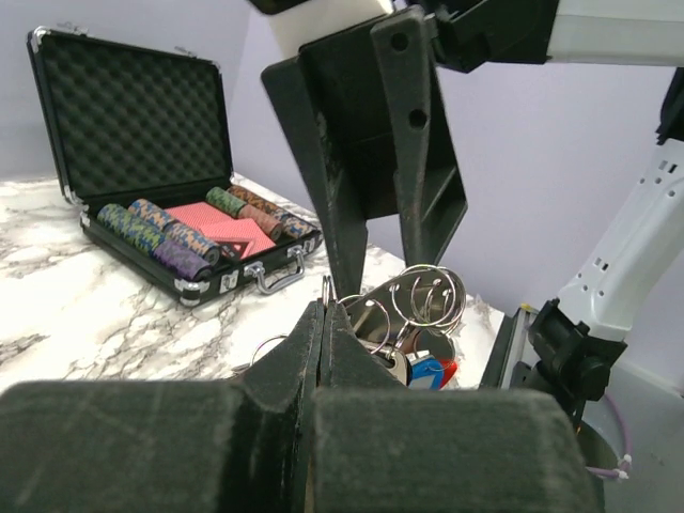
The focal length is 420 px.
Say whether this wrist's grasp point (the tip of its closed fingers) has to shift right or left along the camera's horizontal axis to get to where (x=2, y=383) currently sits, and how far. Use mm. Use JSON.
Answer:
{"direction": "left", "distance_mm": 272}

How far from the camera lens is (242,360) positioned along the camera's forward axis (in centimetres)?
44.6

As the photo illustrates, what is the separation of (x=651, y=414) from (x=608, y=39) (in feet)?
1.847

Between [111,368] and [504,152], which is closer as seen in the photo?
[111,368]

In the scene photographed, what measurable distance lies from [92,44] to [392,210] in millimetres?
523

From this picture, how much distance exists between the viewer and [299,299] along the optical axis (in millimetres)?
580

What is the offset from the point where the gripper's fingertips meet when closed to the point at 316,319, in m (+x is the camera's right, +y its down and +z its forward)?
(-0.002, -0.001, -0.022)

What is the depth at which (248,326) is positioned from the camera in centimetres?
49.6

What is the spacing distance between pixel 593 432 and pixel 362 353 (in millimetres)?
570

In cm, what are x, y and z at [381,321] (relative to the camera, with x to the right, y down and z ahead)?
(1.4, 2.3, 15.9)

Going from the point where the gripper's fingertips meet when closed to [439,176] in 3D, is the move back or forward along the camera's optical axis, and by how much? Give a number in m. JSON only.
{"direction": "forward", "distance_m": 0.063}

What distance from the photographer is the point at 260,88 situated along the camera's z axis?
2.944 feet

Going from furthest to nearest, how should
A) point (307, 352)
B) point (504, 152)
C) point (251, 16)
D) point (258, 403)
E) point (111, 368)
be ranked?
point (251, 16) > point (504, 152) > point (111, 368) > point (307, 352) > point (258, 403)

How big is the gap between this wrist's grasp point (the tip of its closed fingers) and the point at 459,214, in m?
0.105

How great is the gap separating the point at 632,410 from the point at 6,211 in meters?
0.902

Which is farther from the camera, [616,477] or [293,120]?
[616,477]

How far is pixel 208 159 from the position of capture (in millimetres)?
737

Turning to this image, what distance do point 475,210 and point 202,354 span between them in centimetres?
54.8

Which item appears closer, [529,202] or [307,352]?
[307,352]

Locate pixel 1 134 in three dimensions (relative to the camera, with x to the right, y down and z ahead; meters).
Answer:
(-0.483, -0.179, 0.582)

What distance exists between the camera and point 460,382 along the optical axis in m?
0.532

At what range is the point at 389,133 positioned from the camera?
0.213m

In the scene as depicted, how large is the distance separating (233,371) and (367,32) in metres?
0.346

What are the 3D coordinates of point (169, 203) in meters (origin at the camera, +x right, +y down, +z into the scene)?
(-0.273, -0.090, 0.647)

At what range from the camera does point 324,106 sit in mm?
207

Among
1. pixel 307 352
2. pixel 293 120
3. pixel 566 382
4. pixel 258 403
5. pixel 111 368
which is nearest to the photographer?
pixel 258 403

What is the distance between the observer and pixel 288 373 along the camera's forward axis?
0.085m
